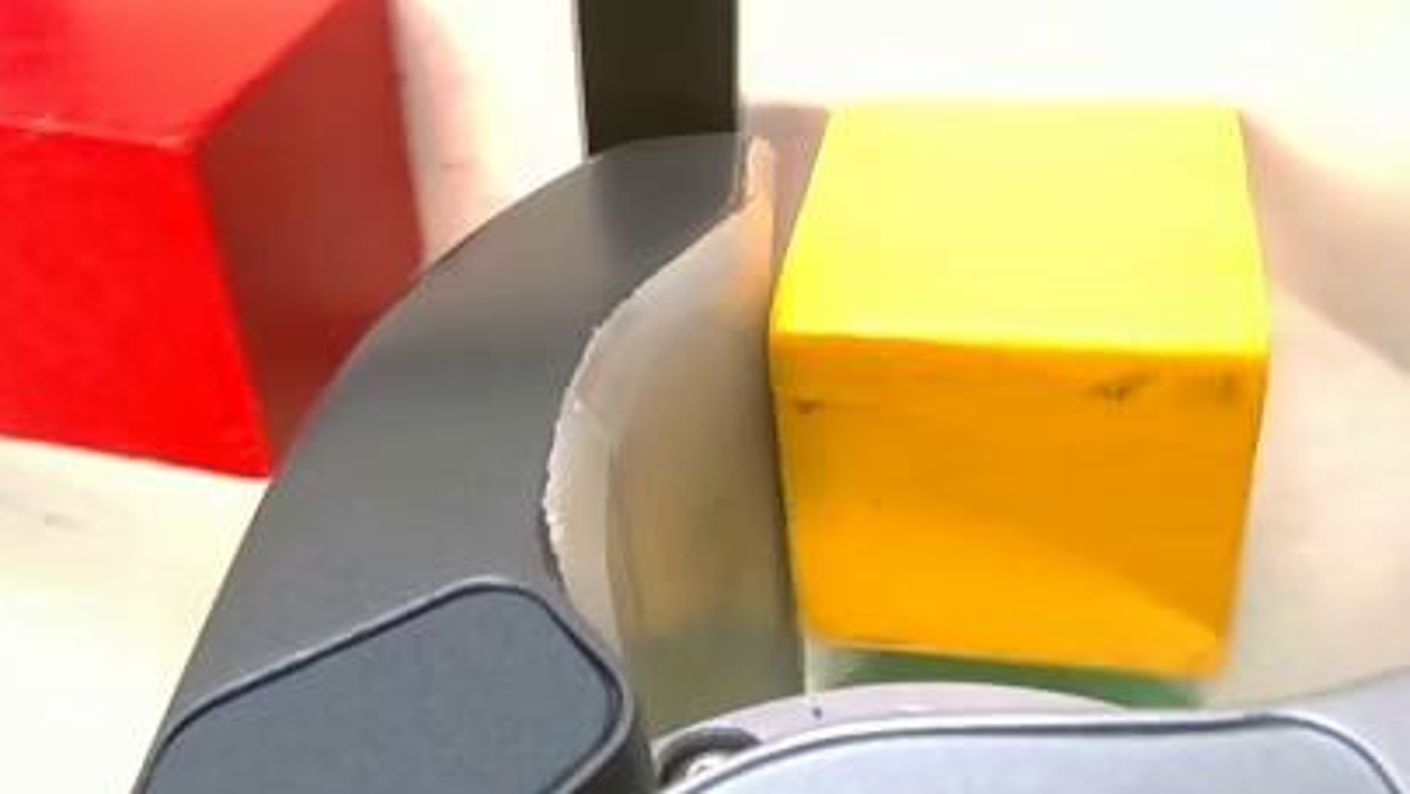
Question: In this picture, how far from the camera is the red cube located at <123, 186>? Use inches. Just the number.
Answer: 5

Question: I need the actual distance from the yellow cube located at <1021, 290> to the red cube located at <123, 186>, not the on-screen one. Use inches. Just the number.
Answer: 3

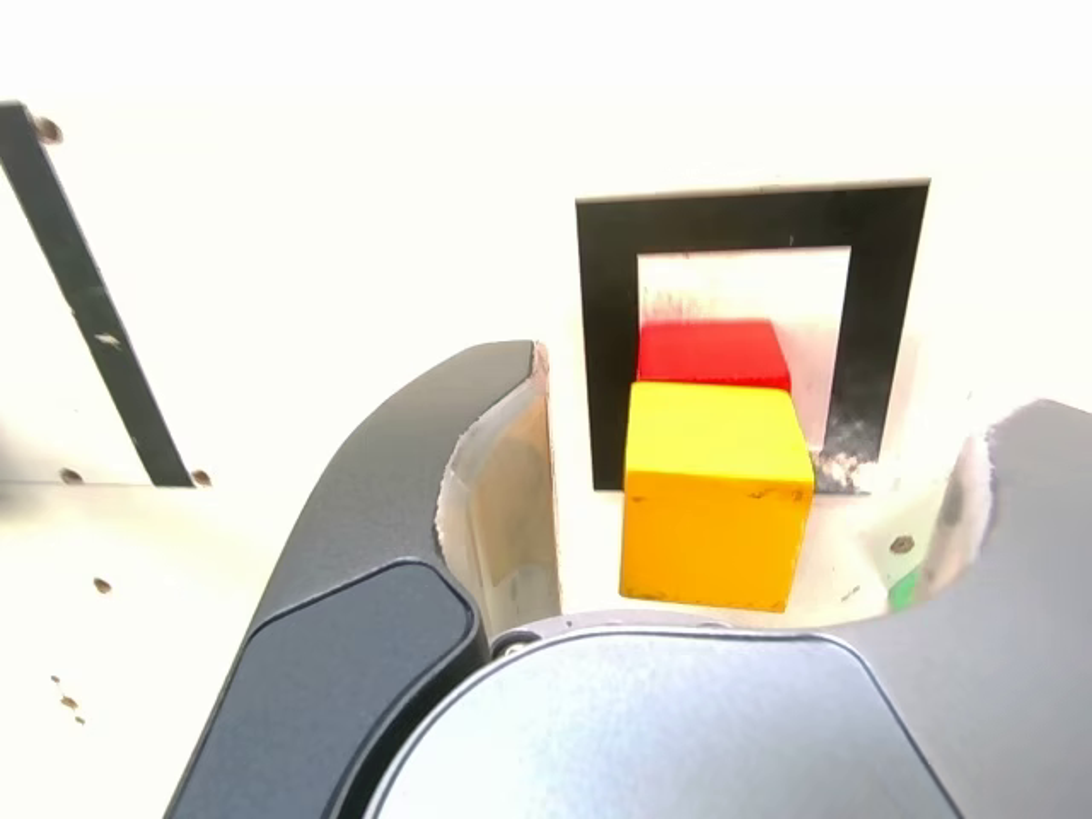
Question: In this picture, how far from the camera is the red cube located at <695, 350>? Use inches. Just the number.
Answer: 8

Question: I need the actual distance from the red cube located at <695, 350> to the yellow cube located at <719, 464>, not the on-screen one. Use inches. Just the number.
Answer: 2

